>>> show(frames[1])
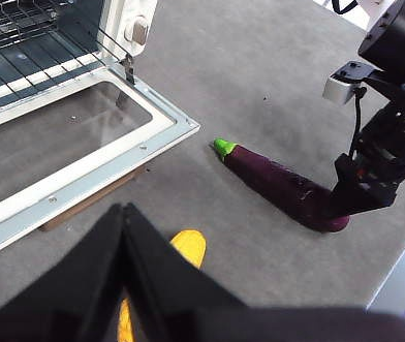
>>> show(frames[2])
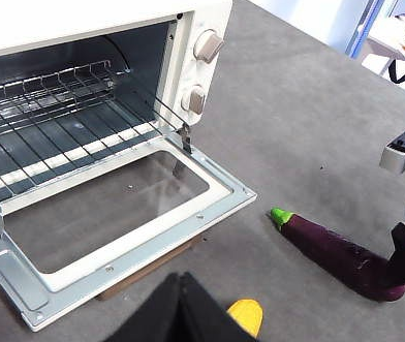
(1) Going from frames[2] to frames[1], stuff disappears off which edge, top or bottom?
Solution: Top.
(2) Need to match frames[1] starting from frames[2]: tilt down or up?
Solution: Down.
